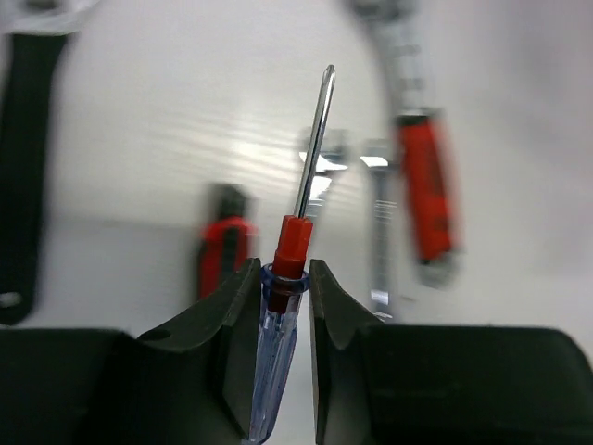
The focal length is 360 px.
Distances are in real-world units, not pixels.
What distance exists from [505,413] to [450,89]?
0.266 m

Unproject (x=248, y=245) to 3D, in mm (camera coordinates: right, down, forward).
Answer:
(-27, 9, 195)

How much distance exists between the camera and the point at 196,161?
19.0 cm

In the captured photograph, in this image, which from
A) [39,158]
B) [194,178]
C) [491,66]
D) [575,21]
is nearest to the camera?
[39,158]

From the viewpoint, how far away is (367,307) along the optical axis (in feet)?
0.839

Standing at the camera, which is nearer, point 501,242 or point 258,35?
point 258,35

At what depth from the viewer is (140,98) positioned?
174 mm

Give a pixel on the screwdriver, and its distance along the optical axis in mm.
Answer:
(289, 248), 135 mm

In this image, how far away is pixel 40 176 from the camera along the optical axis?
15.6cm

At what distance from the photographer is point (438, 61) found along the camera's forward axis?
0.804 ft

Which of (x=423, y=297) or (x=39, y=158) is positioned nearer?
(x=39, y=158)

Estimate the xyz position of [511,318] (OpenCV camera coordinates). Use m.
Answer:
(0.196, 0.084, 0.330)

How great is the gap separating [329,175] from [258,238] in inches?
2.32

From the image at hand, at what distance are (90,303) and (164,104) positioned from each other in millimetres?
107

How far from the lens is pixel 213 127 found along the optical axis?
191 mm

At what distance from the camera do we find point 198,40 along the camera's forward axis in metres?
0.180

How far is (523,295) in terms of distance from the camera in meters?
0.330

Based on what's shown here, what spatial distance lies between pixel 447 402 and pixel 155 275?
0.184 metres

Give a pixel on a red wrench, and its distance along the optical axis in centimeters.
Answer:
[426,198], 24.5 centimeters
